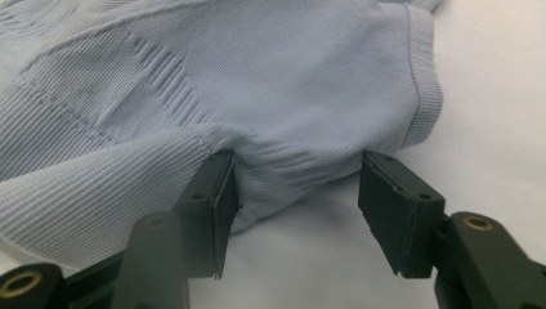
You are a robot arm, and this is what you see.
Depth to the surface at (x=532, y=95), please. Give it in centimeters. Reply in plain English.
15.7 centimetres, roughly.
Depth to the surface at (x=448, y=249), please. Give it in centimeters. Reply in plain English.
6.4 centimetres, roughly.
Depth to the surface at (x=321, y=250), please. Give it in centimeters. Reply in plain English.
11.7 centimetres, roughly.
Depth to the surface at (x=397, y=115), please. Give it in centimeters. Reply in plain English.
9.3 centimetres, roughly.
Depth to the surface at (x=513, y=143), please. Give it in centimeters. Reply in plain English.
14.1 centimetres, roughly.
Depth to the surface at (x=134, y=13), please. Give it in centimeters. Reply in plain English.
10.3 centimetres, roughly.
